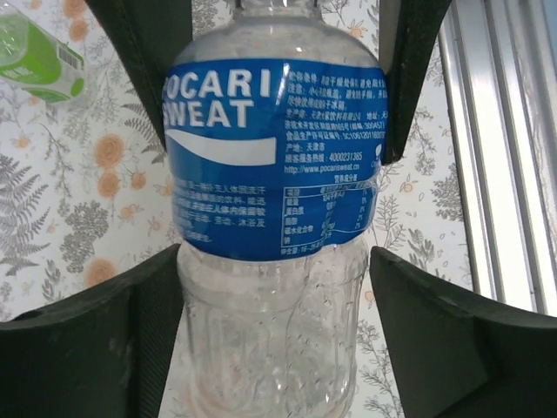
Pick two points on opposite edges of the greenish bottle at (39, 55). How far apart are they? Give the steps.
Actual size: about 6.3 cm
Edges: (18, 85), (53, 37)
Size in the image = sqrt((53 - 18)^2 + (85 - 37)^2) = 59 px
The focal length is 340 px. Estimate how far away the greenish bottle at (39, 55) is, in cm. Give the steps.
Depth = focal length * actual size / size in the image = 340 * 6.3 / 59 = 36.3 cm
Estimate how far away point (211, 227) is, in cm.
8.2
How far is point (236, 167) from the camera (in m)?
0.07
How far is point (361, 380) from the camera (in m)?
0.31
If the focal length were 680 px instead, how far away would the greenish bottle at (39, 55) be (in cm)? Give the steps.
Depth = focal length * actual size / size in the image = 680 * 6.3 / 59 = 72.6 cm
